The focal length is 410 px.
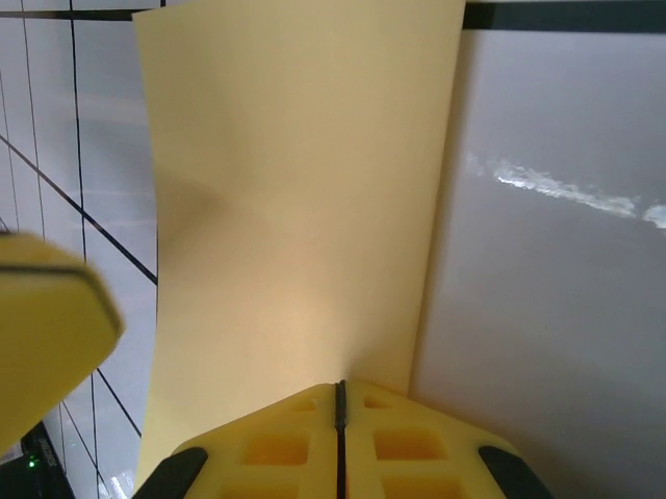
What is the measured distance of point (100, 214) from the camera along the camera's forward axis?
0.211m

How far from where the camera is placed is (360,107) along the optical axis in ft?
0.275

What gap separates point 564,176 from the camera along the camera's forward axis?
0.061m

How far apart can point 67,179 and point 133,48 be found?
0.420 feet

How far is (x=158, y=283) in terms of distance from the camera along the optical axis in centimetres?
16.4

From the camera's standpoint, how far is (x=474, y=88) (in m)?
0.068

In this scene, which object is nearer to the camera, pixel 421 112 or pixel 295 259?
pixel 421 112

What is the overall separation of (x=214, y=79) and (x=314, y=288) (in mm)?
66

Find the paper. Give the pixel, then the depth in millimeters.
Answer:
(291, 208), 102 millimeters

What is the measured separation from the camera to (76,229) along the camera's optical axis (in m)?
0.247

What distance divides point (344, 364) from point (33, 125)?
303 mm

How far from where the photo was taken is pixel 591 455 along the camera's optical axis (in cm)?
6.4

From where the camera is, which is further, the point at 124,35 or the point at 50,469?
the point at 50,469

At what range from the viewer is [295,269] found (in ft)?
0.347

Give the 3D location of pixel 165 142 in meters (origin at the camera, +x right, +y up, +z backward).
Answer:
(-0.057, 0.038, -0.141)

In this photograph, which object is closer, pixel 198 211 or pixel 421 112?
pixel 421 112

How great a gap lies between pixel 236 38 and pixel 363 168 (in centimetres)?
5.3

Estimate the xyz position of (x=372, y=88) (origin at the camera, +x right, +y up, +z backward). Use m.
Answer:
(0.008, 0.033, -0.081)
